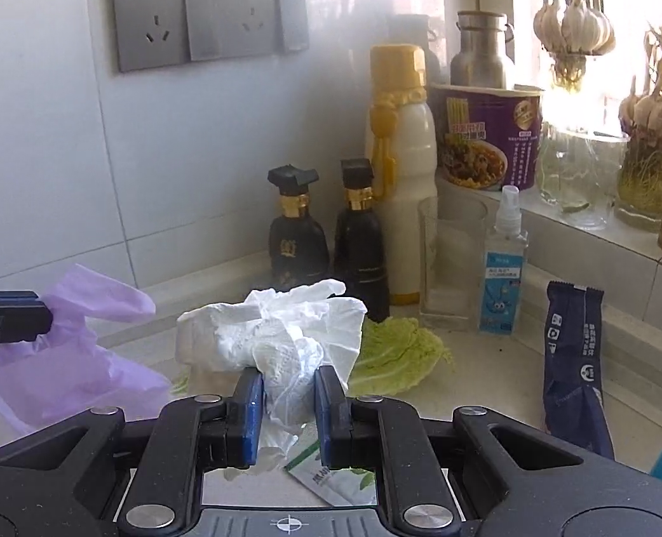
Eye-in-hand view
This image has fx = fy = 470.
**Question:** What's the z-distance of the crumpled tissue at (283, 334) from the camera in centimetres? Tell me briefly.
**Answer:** Roughly 13.8 cm.

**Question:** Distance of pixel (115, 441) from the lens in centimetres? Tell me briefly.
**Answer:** Close to 7.5 cm.

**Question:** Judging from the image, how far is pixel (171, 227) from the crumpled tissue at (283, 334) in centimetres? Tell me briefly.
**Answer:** Roughly 31.1 cm in a straight line.

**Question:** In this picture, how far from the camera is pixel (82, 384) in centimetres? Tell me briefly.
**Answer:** 18.6 cm or so.

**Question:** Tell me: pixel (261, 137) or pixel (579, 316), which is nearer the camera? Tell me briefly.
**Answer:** Should be pixel (579, 316).

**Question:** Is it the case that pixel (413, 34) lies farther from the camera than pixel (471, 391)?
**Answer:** Yep

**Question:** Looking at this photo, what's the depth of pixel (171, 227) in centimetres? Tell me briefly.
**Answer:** Estimated at 41.6 cm.

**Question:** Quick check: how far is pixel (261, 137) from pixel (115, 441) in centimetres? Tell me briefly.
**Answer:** Just about 39.1 cm.

